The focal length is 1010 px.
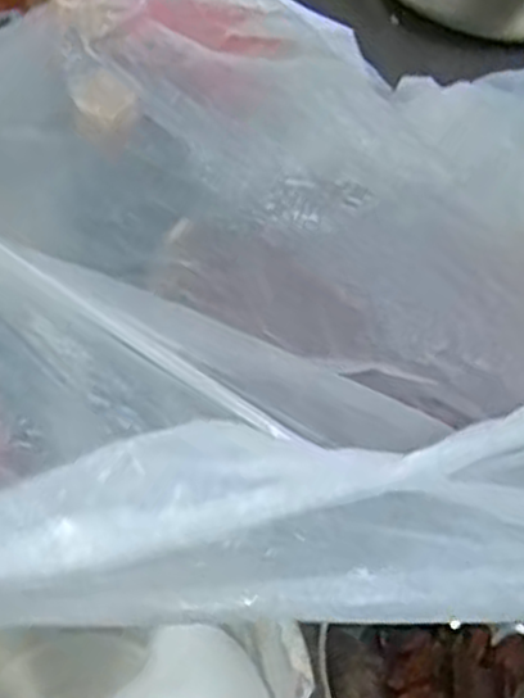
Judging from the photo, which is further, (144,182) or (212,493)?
(144,182)

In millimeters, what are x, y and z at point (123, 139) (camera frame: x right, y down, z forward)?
(-67, -101, 491)

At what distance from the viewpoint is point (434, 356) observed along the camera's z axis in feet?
1.56

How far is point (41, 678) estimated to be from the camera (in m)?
0.59

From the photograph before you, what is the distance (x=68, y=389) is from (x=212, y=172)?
13.8 centimetres

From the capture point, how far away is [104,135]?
493 millimetres

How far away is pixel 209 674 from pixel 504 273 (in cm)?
27.2

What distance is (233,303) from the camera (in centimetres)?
49.5

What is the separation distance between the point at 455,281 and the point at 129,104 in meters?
0.18

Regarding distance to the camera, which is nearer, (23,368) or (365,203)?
(23,368)

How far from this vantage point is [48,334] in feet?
1.35

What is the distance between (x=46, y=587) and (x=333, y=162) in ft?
0.81

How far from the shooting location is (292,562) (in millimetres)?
410

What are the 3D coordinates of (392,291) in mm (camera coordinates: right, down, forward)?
(60, -26, 475)

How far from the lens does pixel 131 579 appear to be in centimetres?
37.9

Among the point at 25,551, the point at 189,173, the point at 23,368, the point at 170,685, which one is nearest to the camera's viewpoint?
the point at 25,551

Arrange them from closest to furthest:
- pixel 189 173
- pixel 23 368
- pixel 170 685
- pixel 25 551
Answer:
pixel 25 551 < pixel 23 368 < pixel 189 173 < pixel 170 685

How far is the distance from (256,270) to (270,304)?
1.8 centimetres

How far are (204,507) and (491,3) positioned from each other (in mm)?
647

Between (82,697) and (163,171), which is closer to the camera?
(163,171)

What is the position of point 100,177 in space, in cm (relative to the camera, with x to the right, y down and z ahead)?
(-8.0, -8.4, 50.2)

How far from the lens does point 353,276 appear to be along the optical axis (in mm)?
474

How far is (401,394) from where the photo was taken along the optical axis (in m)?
0.51
